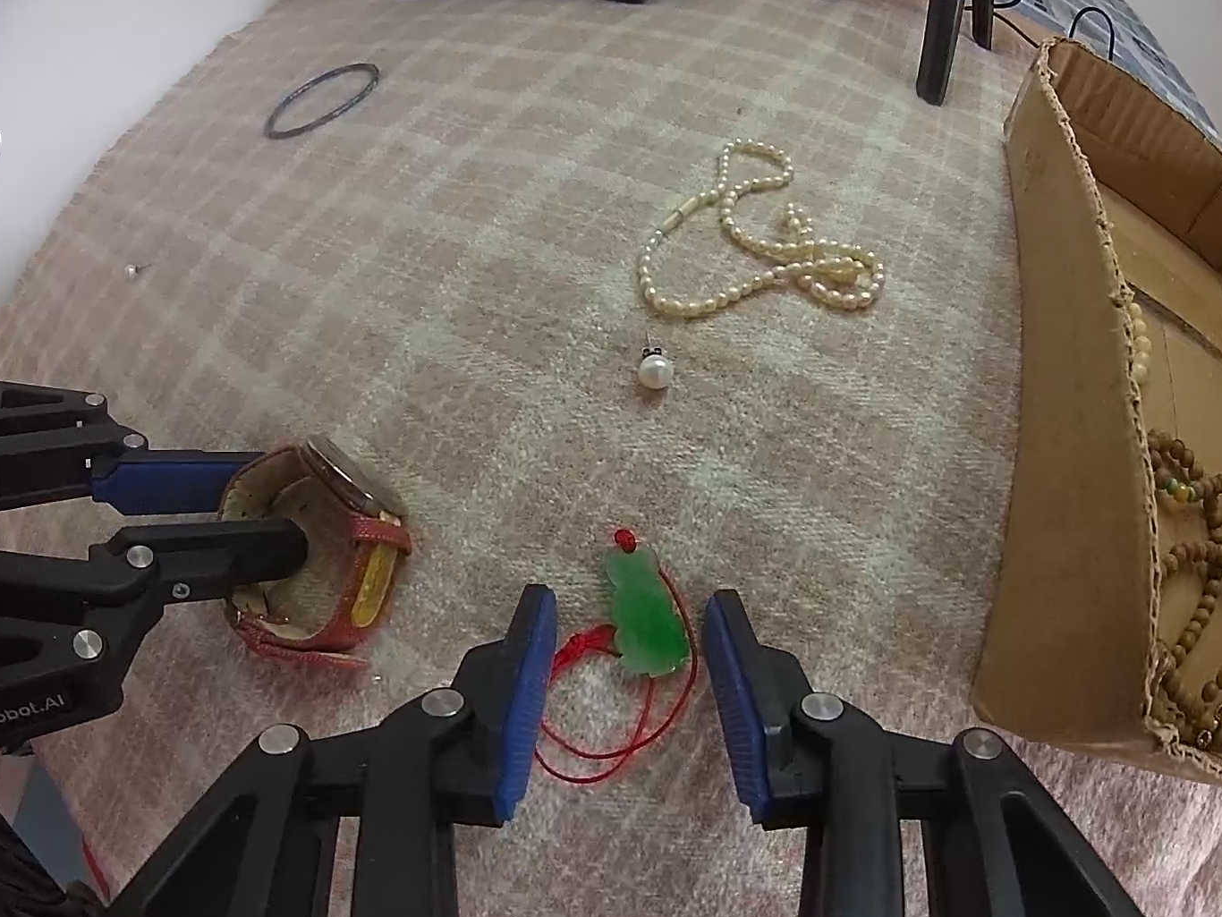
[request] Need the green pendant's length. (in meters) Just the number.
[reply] 0.030
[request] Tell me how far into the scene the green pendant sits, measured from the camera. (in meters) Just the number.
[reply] 0.117
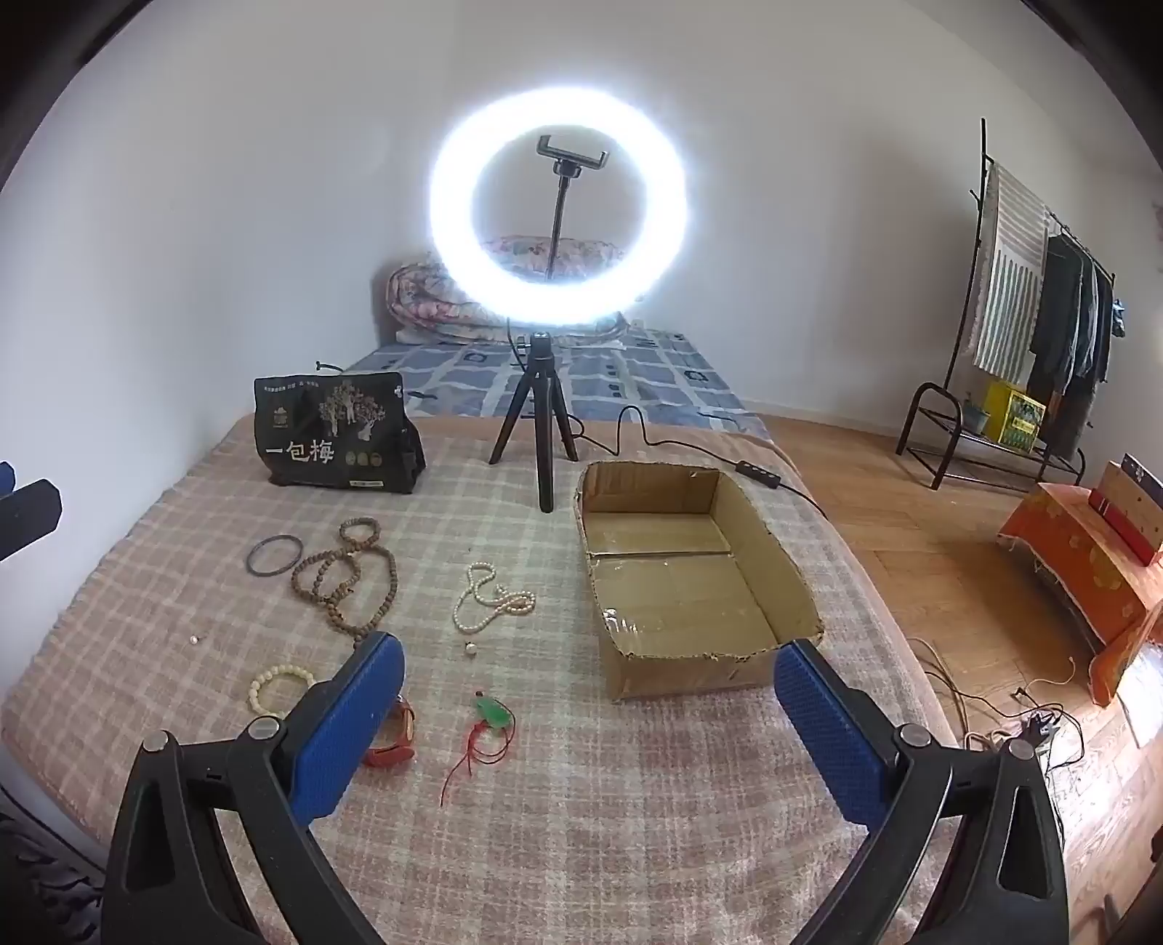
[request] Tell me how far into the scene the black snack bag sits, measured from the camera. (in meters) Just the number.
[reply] 0.489
